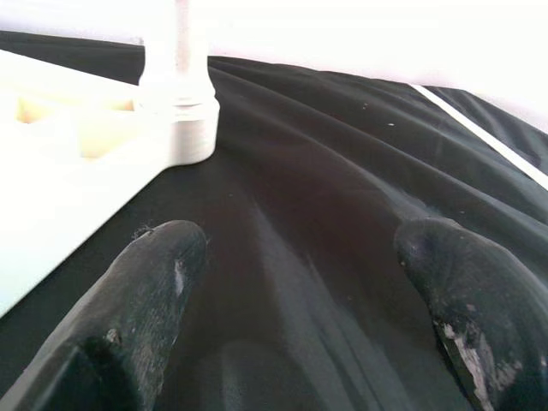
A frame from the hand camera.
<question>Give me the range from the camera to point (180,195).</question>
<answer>0.208 m</answer>
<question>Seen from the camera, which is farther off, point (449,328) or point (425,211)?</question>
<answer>point (425,211)</answer>
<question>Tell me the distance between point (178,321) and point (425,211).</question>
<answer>0.201 m</answer>
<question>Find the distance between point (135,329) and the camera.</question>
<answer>0.062 m</answer>
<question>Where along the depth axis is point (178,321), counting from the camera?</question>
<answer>0.080 m</answer>
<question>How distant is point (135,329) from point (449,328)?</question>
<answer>0.063 m</answer>
